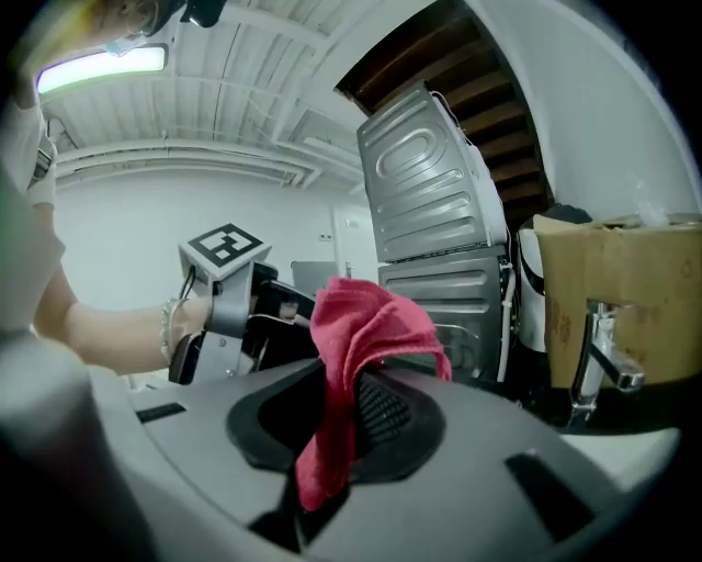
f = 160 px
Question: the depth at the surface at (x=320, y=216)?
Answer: ~231.0 cm

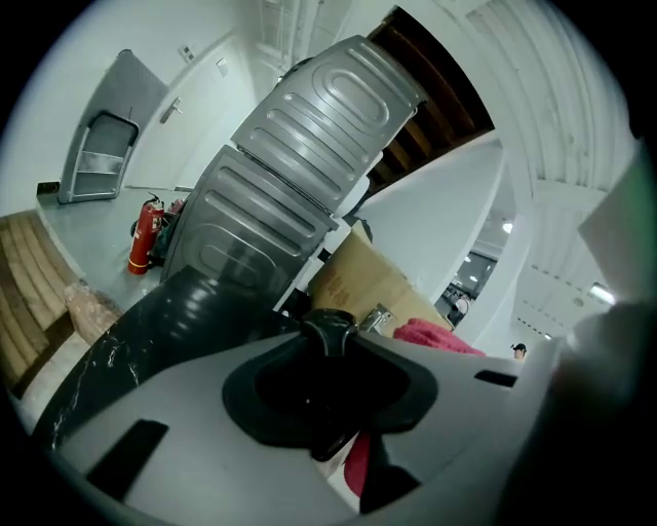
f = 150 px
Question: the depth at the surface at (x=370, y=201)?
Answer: ~223.2 cm

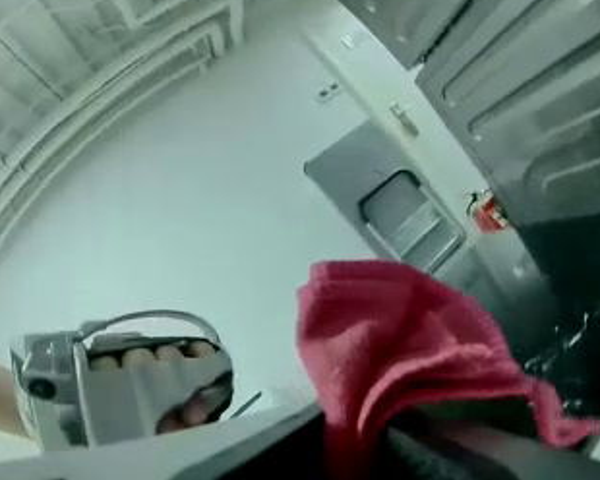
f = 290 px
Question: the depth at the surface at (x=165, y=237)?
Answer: ~191.8 cm

